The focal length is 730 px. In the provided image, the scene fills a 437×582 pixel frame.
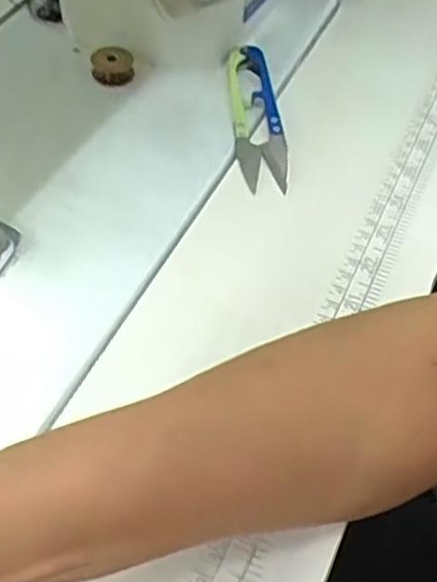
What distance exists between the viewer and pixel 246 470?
218 millimetres

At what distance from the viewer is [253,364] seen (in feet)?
0.794

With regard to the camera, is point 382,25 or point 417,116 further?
point 382,25

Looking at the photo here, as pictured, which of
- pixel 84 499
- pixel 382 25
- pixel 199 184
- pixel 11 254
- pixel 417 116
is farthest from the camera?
pixel 382 25

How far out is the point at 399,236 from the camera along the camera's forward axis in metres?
0.368

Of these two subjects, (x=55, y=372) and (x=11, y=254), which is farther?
(x=11, y=254)

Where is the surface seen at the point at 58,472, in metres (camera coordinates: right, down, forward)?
(-0.045, 0.051, 0.202)

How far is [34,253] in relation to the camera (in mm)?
351

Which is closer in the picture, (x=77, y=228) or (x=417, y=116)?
(x=77, y=228)

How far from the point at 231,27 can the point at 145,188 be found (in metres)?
0.130

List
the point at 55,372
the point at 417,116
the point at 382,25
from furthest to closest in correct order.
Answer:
the point at 382,25
the point at 417,116
the point at 55,372

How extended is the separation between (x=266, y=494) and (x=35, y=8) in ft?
1.231

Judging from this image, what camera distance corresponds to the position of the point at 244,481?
0.718ft

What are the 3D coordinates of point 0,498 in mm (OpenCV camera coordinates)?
(-59, 56, 196)

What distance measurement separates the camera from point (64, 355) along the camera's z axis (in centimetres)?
31.8

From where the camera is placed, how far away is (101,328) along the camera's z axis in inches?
12.94

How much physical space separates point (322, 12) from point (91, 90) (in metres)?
0.169

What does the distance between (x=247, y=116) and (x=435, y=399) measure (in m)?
0.235

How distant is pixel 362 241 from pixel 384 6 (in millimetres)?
207

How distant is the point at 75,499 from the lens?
20.3cm

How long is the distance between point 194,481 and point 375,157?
277mm

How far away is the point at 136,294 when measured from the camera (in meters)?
0.349

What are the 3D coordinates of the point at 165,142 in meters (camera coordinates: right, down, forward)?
(-0.028, -0.079, 0.406)
